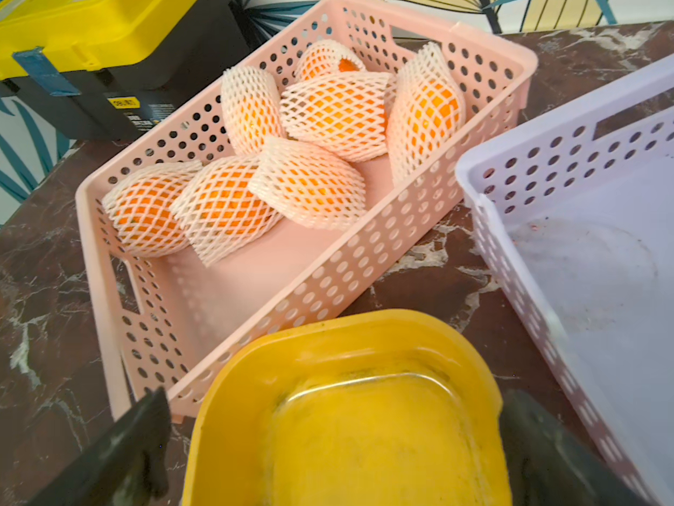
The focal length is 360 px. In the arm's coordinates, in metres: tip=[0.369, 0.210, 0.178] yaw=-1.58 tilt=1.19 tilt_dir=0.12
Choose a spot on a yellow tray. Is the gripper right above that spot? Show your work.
Yellow tray: at (345, 433)
Going straight down, the gripper lands at: (415, 480)
Gap right in the image ≈ -0.041 m
Gap up in the image ≈ 0.024 m
Image right, in the arm's axes = (cos(yaw), sin(yaw)) = (cos(-1.58), sin(-1.58)) = (-0.009, -1.000)
Image up, in the arm's axes = (-sin(yaw), cos(yaw)) = (1.000, -0.009)
Move = gap right × image right + gap up × image up = -0.041 × (-0.009, -1.000) + 0.024 × (1.000, -0.009) = (0.024, 0.041) m
Goal = tip + move = (0.369, 0.210) + (0.024, 0.041) = (0.393, 0.251) m
Distance to move = √(0.024² + 0.041²) = 0.048 m
Lined up (within 0.02 m)? 0.048 ≥ 0.02, so no
